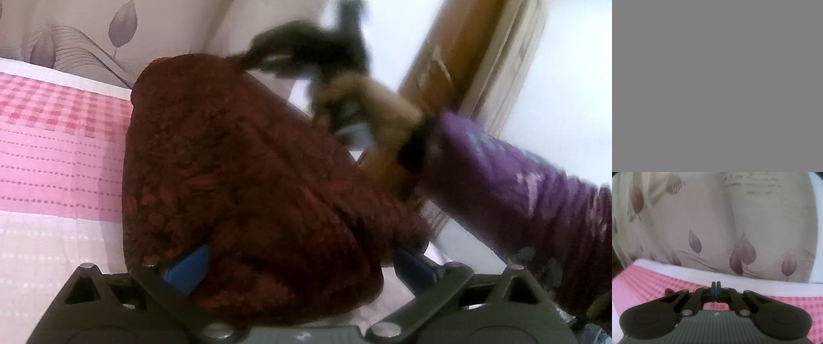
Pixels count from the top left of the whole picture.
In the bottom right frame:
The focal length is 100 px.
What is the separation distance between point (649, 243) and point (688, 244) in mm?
287

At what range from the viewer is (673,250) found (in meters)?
0.421

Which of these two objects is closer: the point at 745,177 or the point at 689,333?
the point at 689,333

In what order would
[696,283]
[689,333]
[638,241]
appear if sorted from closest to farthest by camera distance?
[689,333] → [696,283] → [638,241]

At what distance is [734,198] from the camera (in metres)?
0.202

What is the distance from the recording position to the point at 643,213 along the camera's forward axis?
0.306 metres

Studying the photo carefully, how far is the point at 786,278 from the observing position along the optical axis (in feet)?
0.884

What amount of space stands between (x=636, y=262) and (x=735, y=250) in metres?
0.747

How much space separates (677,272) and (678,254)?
0.274 feet

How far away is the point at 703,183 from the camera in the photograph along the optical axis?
21.9cm

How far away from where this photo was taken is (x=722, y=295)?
0.089 m

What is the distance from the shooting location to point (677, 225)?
0.337m

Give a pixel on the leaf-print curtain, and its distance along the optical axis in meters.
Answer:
(704, 225), 0.300 meters

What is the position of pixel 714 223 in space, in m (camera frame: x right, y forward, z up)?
(-0.005, 0.285, 0.109)

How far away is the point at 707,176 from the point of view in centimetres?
20.3

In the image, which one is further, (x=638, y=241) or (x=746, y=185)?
(x=638, y=241)

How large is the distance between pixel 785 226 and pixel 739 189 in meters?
0.147

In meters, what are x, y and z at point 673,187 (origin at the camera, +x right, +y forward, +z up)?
(-0.148, 0.251, 0.247)
